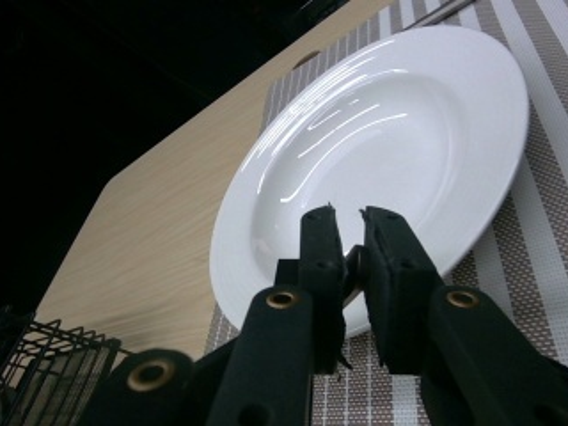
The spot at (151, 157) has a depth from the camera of 68.3 centimeters.
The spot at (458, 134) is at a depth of 19.4 centimeters.
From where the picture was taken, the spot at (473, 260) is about 17.3 centimeters away.
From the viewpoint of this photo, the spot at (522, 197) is 17.0 centimeters away.
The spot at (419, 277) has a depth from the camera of 7.4 centimeters.
